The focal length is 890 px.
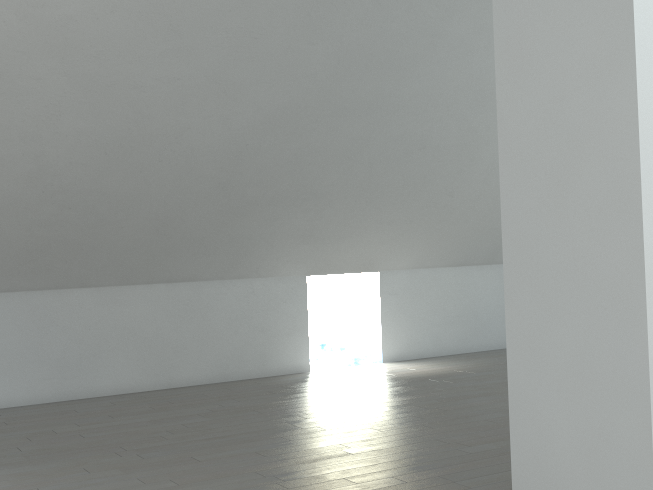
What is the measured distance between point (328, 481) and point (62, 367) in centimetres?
339

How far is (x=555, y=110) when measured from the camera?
3.49m

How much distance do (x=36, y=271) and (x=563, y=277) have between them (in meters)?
4.60

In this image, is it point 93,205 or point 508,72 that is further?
point 93,205

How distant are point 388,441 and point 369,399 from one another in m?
1.43

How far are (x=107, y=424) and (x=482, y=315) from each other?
15.3 ft

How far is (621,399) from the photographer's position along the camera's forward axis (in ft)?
10.7

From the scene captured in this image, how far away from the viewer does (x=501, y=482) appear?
14.5 ft

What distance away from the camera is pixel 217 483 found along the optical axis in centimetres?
452

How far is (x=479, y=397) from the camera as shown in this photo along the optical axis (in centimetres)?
677

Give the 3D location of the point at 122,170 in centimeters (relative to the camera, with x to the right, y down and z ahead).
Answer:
(-145, -53, 620)

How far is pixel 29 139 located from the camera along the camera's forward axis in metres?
5.63

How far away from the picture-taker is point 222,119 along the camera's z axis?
6.14 m

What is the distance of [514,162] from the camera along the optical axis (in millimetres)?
3681

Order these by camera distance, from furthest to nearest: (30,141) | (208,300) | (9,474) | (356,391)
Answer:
(208,300) → (356,391) → (30,141) → (9,474)

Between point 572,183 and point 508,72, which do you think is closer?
point 572,183

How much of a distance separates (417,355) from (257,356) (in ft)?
6.01

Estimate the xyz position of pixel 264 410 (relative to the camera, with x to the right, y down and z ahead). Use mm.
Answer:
(-458, 1211, 6477)

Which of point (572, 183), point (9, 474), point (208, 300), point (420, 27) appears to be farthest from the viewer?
point (208, 300)

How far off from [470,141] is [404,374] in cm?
217

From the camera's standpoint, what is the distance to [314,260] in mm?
8186

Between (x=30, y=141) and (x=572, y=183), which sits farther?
(x=30, y=141)

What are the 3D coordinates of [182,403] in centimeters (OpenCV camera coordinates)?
(-112, 123, 686)
